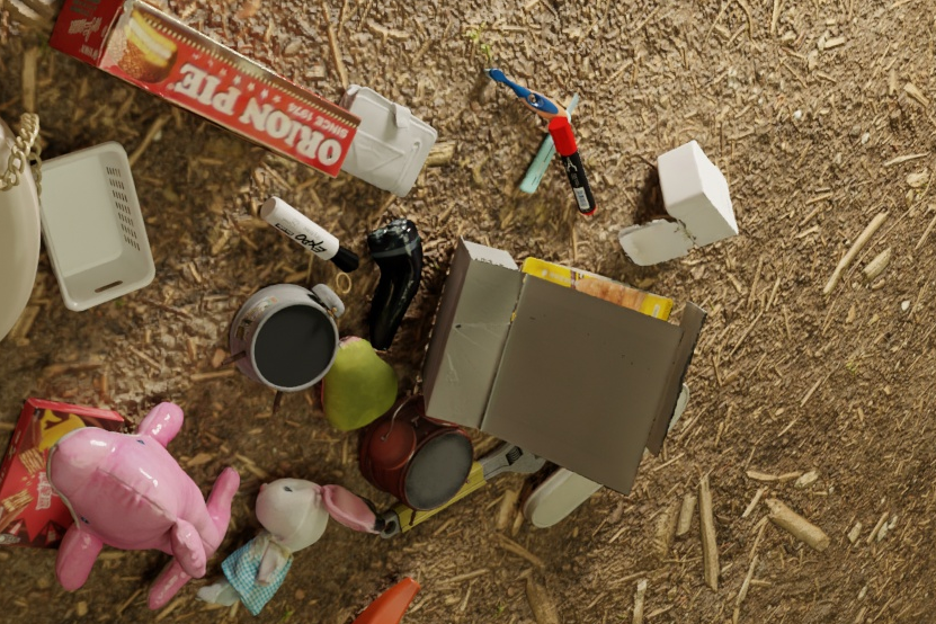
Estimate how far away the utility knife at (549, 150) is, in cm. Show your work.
Opposite edges: (577, 94), (524, 193)
True size across the line of sight: about 12.8 cm
Size in pixels = sqrt((577 - 524)^2 + (193 - 94)^2) = 112 px
Focal length: about 1030 px
Distance from the camera = focal length * true size / size in pixels = 1030 * 12.8 / 112 = 117.7 cm
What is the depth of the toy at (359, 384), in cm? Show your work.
Opposite edges: (356, 336), (356, 430)
True size across the line of sight: about 9.7 cm
Size in pixels = 430 - 336 = 94 px
Distance from the camera = focal length * true size / size in pixels = 1030 * 9.7 / 94 = 106.3 cm
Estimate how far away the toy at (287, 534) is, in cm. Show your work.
Opposite edges: (198, 599), (356, 495)
True size across the line of sight: about 19.6 cm
Size in pixels = sqrt((356 - 198)^2 + (599 - 495)^2) = 189 px
Distance from the camera = focal length * true size / size in pixels = 1030 * 19.6 / 189 = 106.8 cm
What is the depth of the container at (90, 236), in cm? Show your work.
Opposite edges: (73, 152), (110, 301)
True size across the line of sight: about 12.7 cm
Size in pixels = sqrt((110 - 73)^2 + (301 - 152)^2) = 154 px
Distance from the camera = focal length * true size / size in pixels = 1030 * 12.7 / 154 = 84.9 cm
